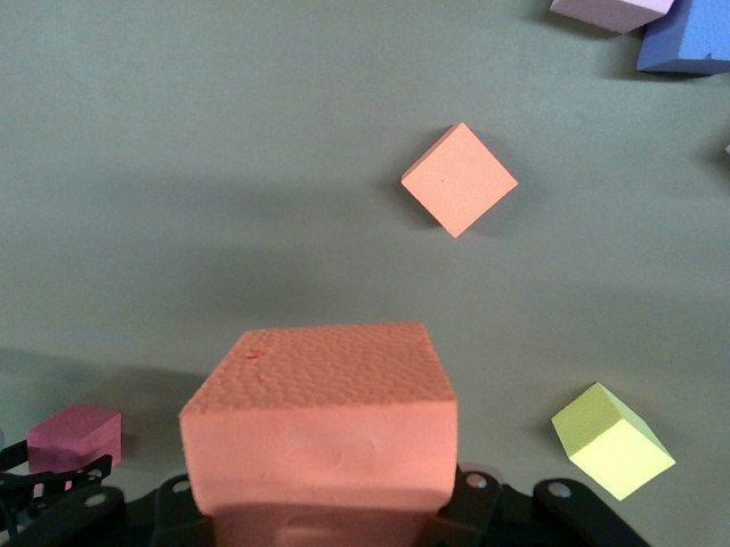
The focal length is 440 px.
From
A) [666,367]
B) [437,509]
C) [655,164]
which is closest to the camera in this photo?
[437,509]

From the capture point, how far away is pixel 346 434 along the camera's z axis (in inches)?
3.67

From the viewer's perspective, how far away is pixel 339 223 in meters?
0.395

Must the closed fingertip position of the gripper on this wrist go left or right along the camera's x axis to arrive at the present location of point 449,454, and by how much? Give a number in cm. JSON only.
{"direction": "right", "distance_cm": 2.9}

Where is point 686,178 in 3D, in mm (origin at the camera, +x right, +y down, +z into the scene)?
(256, -78, 352)

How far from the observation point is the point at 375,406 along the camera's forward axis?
9.2 cm

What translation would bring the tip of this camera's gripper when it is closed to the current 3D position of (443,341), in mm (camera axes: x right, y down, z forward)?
(82, 3, 254)

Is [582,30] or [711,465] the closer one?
[582,30]

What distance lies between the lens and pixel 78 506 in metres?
0.102

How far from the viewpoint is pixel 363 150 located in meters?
0.374

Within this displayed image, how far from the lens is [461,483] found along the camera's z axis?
11.1 cm

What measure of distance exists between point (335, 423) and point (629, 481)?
1.291 ft

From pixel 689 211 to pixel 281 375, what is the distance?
0.388 metres

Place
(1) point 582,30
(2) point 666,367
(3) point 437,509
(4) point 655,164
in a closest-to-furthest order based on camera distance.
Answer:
(3) point 437,509 < (1) point 582,30 < (4) point 655,164 < (2) point 666,367

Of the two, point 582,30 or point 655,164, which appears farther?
point 655,164

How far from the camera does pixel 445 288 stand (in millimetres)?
402

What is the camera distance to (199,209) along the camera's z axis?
1.325 ft

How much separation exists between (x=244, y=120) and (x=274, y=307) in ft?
0.563

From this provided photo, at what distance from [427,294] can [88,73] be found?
0.354m

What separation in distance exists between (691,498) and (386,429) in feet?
1.680

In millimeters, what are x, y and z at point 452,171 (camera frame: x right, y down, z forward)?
(60, -74, 313)

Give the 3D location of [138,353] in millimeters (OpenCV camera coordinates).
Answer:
(-241, 83, 460)

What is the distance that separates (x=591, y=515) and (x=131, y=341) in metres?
0.466

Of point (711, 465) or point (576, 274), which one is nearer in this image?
point (576, 274)

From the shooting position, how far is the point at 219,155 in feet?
1.271

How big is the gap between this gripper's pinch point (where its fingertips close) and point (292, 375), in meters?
0.066

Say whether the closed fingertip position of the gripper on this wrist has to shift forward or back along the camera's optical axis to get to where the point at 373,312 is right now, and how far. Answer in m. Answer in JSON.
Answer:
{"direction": "forward", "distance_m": 0.253}
